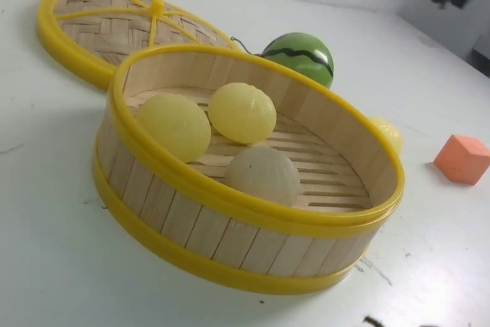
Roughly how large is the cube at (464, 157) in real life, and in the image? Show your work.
Physical size ~ 5.0 cm
Edges: (449, 179), (478, 139)
Apparent size = sqrt((478 - 449)**2 + (179 - 139)**2) = 49 px
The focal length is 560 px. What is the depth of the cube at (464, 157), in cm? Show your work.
Depth = focal length * physical size / apparent size = 560 * 5.0 / 49 = 57.1 cm
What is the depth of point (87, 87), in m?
0.499
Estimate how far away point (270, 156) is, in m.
0.371
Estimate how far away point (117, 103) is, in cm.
36.5
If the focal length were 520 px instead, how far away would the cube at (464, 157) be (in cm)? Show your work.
Depth = focal length * physical size / apparent size = 520 * 5.0 / 49 = 53.1 cm
